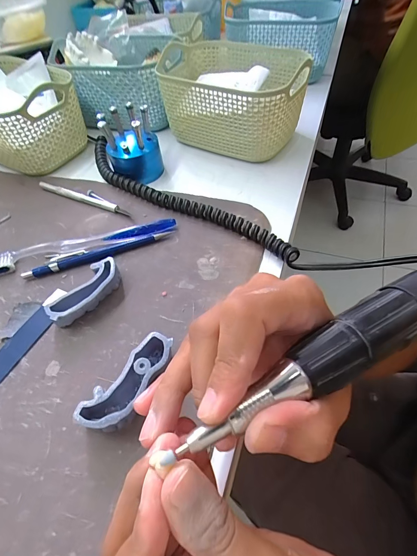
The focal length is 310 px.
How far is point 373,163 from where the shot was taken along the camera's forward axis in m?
1.37

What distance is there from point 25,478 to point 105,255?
0.17 meters

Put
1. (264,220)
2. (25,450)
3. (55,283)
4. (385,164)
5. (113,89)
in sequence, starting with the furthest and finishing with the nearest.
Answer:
(385,164) → (113,89) → (264,220) → (55,283) → (25,450)

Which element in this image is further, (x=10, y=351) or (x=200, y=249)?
(x=200, y=249)

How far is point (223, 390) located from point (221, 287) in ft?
0.48

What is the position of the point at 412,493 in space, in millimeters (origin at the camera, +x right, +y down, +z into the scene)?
(238, 251, 358)

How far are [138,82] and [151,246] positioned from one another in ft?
0.74

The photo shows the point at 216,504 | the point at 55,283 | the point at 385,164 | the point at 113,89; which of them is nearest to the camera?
the point at 216,504

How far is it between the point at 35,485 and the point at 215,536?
129 mm

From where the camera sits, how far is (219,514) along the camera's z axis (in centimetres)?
11.1

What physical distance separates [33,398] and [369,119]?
1.12m

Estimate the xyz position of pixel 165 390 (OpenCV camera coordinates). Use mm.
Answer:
(-19, 50, 136)

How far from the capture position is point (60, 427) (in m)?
0.20

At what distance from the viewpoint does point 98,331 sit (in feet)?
0.78

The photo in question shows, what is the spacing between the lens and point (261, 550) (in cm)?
11.0

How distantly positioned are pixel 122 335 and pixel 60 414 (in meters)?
0.07

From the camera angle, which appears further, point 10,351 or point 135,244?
point 135,244

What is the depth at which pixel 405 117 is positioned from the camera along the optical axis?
3.332ft

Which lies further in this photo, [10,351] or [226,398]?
[10,351]

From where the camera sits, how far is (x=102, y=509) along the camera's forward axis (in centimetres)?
17.0

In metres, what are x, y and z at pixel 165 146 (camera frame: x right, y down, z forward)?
(-0.057, -0.175, 0.408)

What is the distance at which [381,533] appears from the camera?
0.34 meters

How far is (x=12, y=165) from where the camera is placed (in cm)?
38.0
